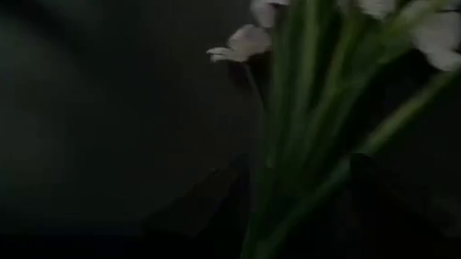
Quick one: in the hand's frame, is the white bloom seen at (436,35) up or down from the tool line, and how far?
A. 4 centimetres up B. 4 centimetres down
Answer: A
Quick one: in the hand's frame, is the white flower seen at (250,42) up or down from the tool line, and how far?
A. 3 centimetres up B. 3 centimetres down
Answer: A
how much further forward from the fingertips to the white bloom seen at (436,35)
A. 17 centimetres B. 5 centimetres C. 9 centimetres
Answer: B
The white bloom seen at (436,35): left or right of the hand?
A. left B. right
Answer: B
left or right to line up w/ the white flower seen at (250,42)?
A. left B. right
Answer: A
